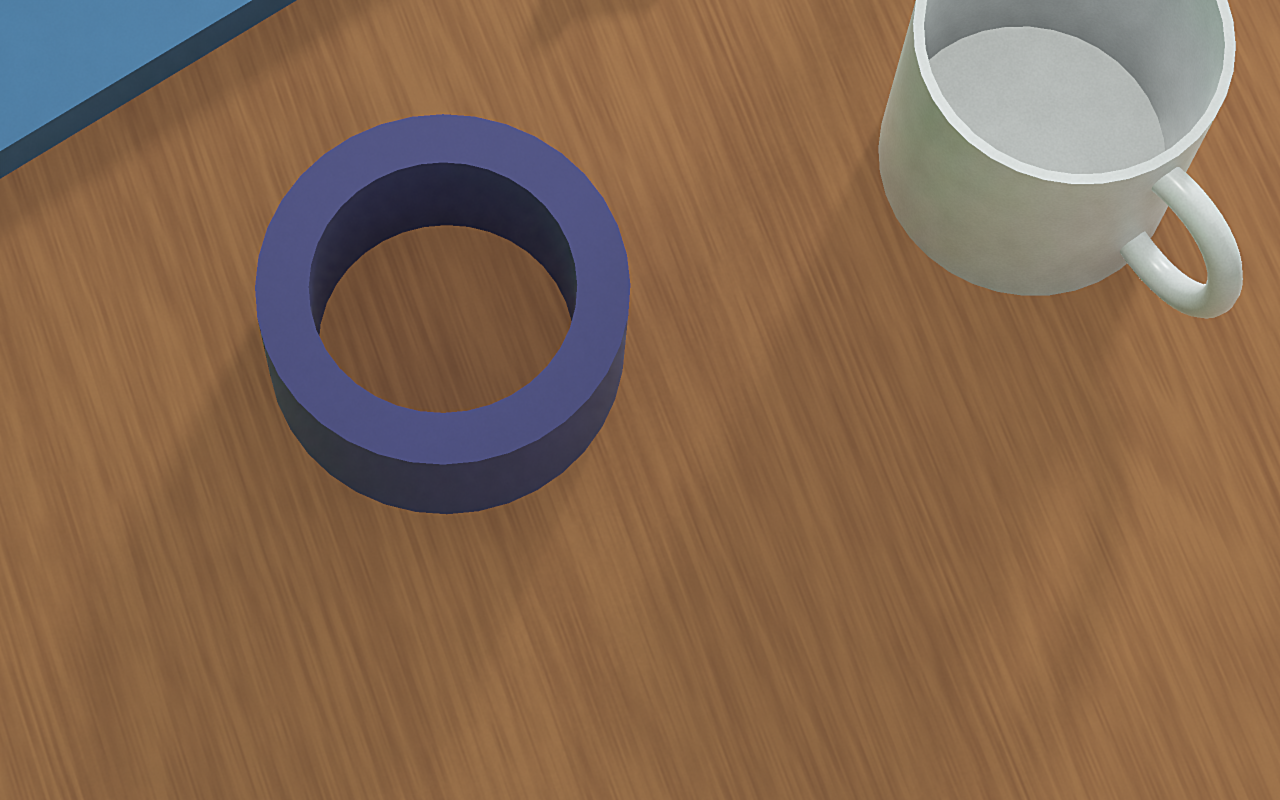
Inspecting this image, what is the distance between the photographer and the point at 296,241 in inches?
34.63

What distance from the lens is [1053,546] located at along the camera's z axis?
2.984ft

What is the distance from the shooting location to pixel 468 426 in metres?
0.864

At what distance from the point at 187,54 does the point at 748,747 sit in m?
0.271

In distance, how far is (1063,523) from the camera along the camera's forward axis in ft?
2.991

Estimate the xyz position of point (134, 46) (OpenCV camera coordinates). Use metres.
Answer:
(-0.152, -0.106, 0.931)

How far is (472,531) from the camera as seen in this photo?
0.904 metres

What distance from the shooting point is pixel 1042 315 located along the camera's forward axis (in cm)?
93.3

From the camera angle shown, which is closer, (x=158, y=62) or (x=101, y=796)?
(x=101, y=796)

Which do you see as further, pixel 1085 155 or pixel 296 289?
pixel 1085 155

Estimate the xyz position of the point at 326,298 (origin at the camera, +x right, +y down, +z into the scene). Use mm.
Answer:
(-93, -30, 922)

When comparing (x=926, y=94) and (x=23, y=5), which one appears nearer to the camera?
(x=926, y=94)

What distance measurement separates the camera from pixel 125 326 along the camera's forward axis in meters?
0.920

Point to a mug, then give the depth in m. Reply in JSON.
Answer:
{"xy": [1064, 119], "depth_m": 0.950}

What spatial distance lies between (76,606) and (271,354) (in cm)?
9.6

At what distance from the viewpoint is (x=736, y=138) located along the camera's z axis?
94.8cm

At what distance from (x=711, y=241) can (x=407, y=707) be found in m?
0.170

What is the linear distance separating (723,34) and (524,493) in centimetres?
16.2
